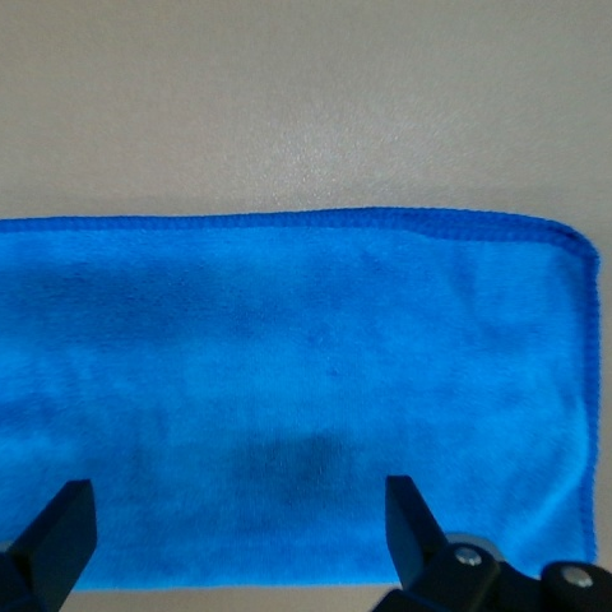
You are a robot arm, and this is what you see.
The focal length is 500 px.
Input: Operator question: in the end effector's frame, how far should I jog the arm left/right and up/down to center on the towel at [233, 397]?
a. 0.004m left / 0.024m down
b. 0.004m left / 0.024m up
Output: b
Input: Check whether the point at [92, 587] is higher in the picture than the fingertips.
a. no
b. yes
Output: a
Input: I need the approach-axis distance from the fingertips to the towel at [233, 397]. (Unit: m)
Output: 0.025m
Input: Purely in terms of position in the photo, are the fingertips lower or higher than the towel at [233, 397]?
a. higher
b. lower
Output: b
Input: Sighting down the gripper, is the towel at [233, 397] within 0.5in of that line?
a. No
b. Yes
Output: a
